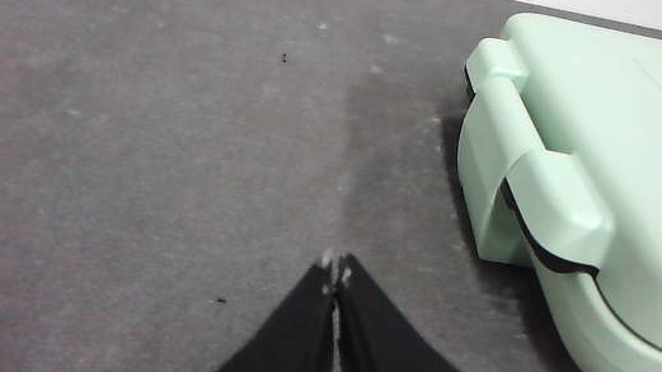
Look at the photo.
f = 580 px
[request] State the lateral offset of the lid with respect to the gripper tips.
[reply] Best guess: 152mm right.
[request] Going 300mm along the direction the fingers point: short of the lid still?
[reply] No.
